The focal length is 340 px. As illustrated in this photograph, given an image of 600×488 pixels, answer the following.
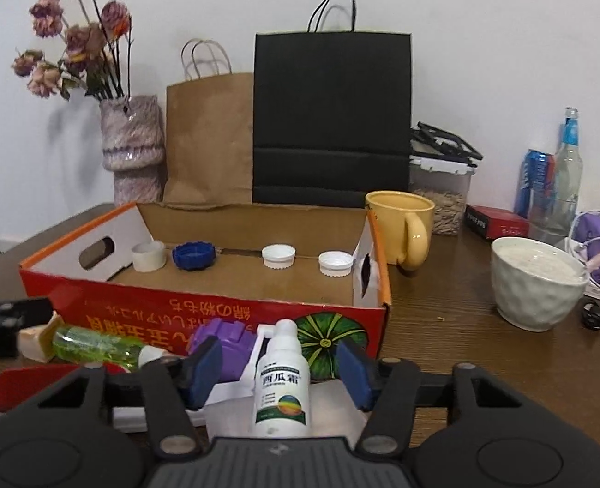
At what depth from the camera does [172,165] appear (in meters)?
0.658

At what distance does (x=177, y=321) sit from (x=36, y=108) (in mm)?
957

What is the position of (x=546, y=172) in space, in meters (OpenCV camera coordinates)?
(0.454, -0.137, 0.505)

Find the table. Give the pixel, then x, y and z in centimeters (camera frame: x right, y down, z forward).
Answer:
(465, 346), at (15.1, 9.0, 27.6)

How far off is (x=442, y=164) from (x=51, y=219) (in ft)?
3.439

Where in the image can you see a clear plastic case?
(339, 422)

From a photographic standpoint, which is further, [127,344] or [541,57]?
[541,57]

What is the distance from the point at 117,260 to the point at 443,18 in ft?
2.202

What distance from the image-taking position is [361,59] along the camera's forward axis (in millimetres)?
467

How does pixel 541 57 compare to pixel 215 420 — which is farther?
pixel 541 57

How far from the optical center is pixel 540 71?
1.579 ft

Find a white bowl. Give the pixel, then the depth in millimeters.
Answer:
[534, 285], 261 millimeters

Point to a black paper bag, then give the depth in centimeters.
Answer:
(330, 119), 51.1 centimeters

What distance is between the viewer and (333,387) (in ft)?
0.609

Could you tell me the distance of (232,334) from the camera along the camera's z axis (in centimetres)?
21.1

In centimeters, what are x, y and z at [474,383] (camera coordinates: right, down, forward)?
(4.8, 3.7, 7.9)

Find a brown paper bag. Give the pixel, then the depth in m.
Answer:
[211, 137], 0.603 m

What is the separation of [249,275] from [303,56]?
0.350 metres

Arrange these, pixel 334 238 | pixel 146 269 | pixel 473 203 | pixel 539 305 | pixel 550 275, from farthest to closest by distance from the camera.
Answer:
pixel 473 203 > pixel 334 238 > pixel 146 269 > pixel 550 275 > pixel 539 305

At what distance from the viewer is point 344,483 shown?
4.5 centimetres

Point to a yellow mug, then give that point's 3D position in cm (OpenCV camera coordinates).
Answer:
(402, 225), at (12.5, -2.4, 40.8)

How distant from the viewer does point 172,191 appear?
0.662 metres

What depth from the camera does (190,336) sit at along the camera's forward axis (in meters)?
0.234
